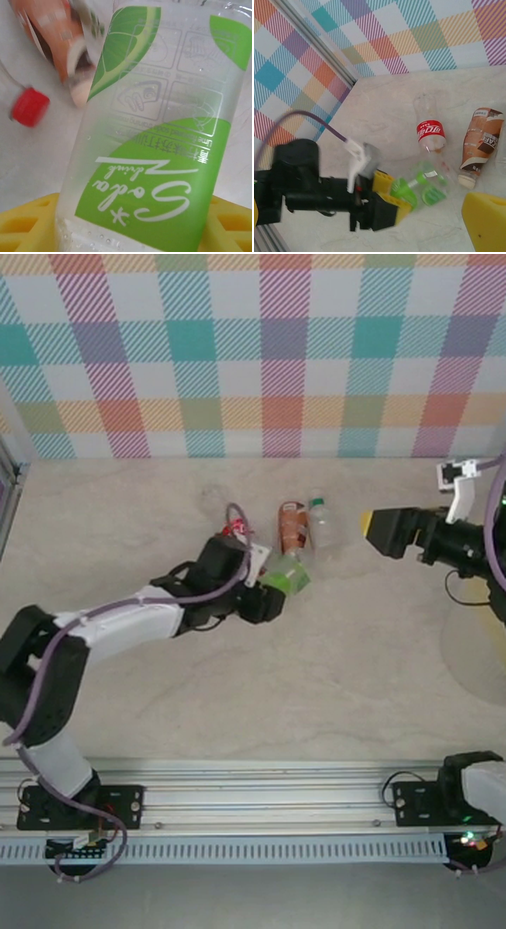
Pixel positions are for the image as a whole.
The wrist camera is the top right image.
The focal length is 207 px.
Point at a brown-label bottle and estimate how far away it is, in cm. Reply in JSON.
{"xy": [482, 142], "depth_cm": 39.4}
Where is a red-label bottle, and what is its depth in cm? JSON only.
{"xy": [430, 131], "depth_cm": 47.3}
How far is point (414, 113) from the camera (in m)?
0.62
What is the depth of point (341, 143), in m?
0.76
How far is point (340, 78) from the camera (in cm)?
99.4
